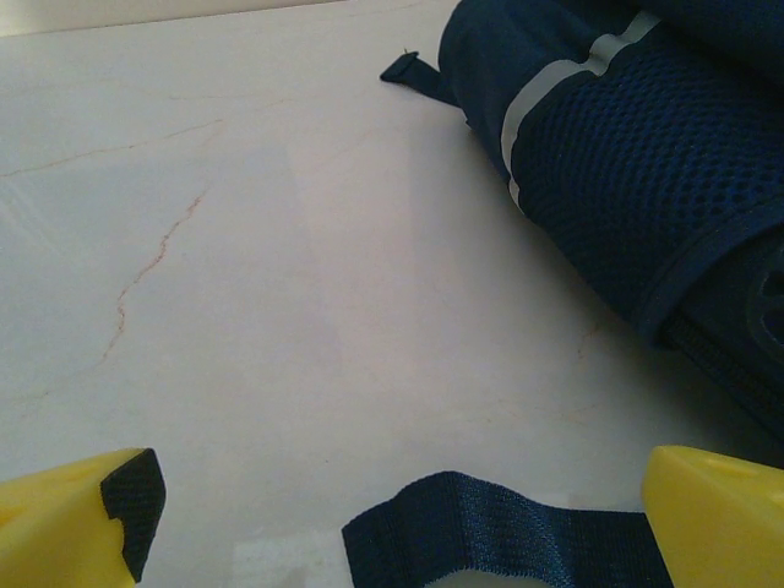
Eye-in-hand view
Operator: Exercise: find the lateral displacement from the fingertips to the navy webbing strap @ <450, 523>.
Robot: right by 13 mm
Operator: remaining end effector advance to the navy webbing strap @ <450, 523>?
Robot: about 14 mm
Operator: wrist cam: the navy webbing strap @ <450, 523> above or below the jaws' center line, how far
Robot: down by 32 mm
